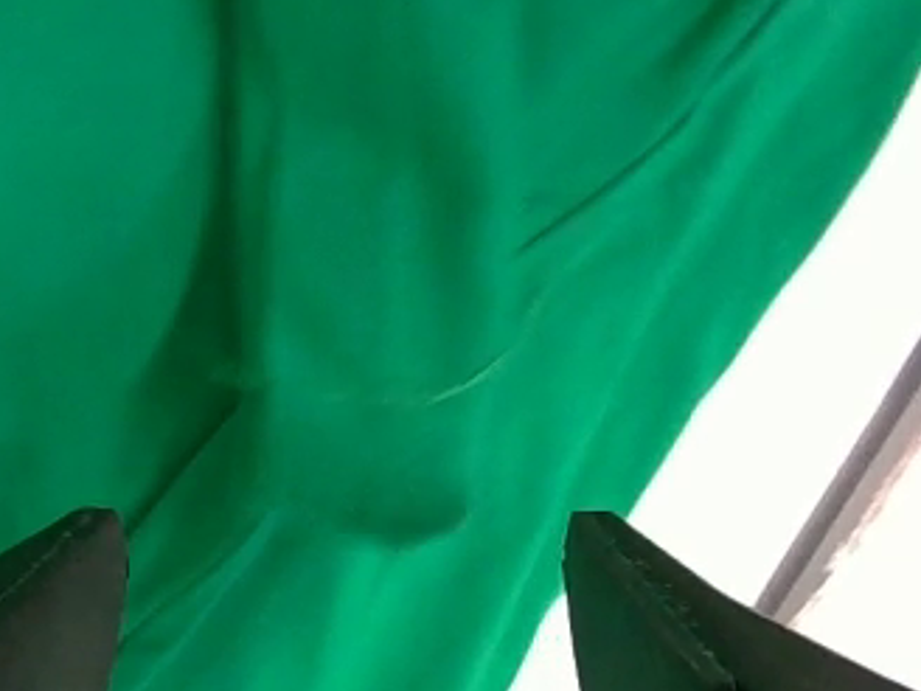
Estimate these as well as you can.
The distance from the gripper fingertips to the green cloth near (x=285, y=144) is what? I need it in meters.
0.064 meters
